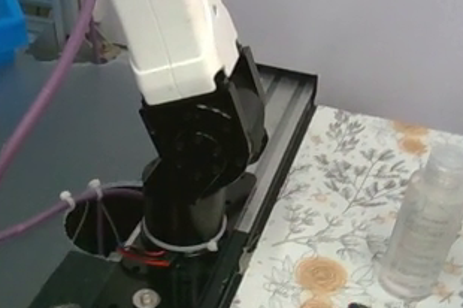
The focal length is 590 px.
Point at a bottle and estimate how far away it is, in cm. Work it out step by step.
Position in the image: (436, 198)
Opposite edges: (398, 212), (459, 232)
Size in pixels = √((459 − 398)² + (232 − 212)²) = 64 px
Actual size ≈ 4.2 cm
Distance from the camera = focal length × actual size ÷ size in pixels = 590 × 4.2 ÷ 64 = 38.7 cm
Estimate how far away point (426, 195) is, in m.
0.379
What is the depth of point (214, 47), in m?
0.340
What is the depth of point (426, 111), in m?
0.659
